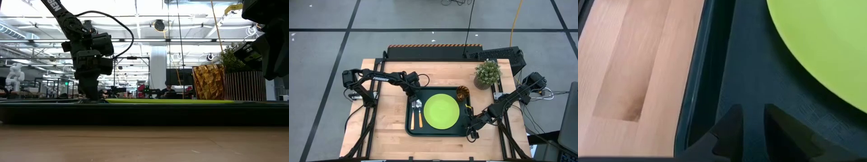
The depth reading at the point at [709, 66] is 15.9 cm.
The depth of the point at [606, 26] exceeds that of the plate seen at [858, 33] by 6.6 cm.
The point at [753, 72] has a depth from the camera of 16.2 cm.
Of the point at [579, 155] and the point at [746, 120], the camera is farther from the point at [579, 155].
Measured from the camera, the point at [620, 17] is 21.2 cm away.
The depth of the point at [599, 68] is 19.7 cm.
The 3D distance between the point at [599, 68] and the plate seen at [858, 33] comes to 21.2 cm.
